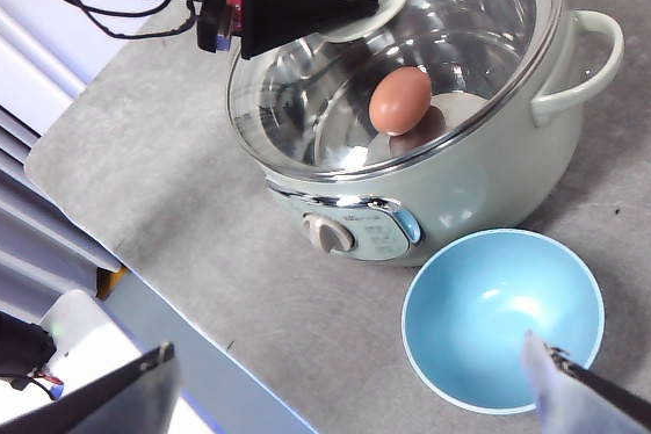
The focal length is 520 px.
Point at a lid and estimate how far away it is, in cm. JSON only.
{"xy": [312, 84], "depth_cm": 43.3}
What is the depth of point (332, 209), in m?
0.342
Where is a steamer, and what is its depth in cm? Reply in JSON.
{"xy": [475, 176], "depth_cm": 32.1}
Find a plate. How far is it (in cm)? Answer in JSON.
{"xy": [504, 317], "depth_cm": 36.7}
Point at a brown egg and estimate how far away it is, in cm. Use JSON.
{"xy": [399, 99], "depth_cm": 39.2}
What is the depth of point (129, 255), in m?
0.572
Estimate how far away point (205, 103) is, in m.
0.656
